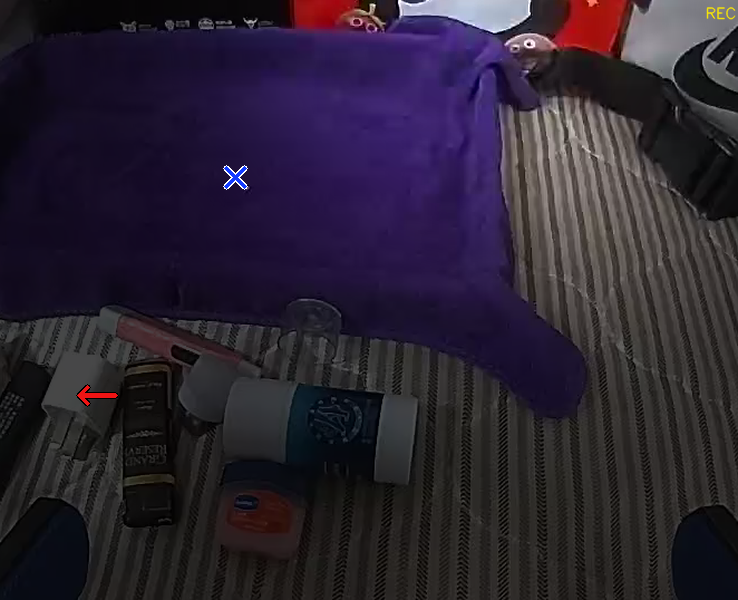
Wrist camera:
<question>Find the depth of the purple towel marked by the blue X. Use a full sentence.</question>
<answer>The depth of the purple towel marked by the blue X is 38.7 centimeters.</answer>
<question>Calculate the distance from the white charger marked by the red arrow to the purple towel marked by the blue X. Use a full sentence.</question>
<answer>The 3D distance between the white charger marked by the red arrow and the purple towel marked by the blue X comes to 16.3 centimeters.</answer>
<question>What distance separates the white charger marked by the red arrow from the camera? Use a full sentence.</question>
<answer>The estimated depth of the white charger marked by the red arrow from the camera is 27.7 centimeters.</answer>
